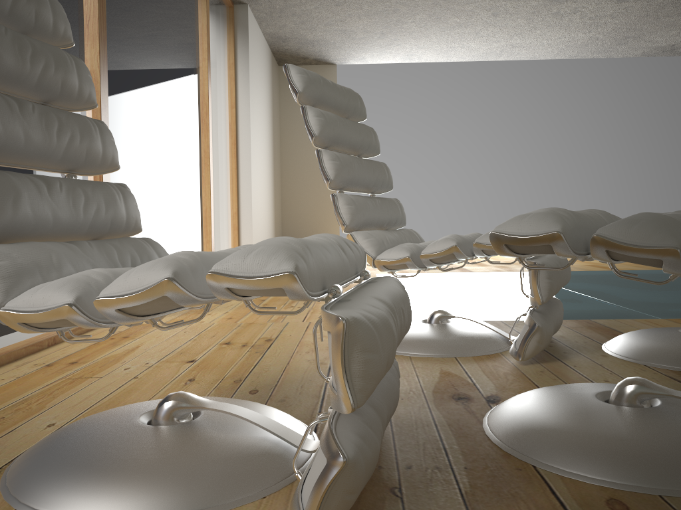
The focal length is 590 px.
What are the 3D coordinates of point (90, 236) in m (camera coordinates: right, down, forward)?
(-0.52, 0.00, 1.22)

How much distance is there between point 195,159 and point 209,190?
0.38m

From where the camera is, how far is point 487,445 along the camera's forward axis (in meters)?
1.09

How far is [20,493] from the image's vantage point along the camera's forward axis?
2.95ft

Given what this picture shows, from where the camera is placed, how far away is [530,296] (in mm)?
1699

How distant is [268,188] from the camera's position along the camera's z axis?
6450mm

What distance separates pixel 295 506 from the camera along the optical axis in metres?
0.79

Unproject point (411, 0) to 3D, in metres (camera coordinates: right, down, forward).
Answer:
(0.65, -2.16, 5.38)

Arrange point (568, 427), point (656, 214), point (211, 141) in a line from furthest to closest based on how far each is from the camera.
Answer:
1. point (211, 141)
2. point (568, 427)
3. point (656, 214)

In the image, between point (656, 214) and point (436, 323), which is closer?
point (656, 214)

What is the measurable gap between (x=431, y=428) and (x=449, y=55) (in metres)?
6.61

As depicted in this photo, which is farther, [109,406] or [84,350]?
[84,350]

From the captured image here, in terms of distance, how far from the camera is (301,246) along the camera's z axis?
0.85 meters

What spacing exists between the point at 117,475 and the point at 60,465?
11 cm

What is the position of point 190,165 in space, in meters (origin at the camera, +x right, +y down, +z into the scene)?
(-1.01, -0.48, 3.97)

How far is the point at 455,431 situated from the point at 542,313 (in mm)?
779

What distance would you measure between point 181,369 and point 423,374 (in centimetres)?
70

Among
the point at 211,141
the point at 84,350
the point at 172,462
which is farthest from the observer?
the point at 211,141

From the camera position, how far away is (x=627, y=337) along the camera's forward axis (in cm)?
187

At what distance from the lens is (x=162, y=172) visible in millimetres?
3393

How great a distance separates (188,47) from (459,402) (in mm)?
3353

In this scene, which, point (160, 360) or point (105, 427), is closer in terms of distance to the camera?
point (105, 427)

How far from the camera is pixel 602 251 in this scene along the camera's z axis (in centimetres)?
91
